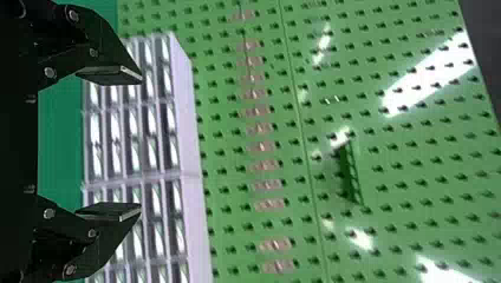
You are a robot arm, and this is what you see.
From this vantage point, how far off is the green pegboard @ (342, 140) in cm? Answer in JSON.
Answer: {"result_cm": 66.9}
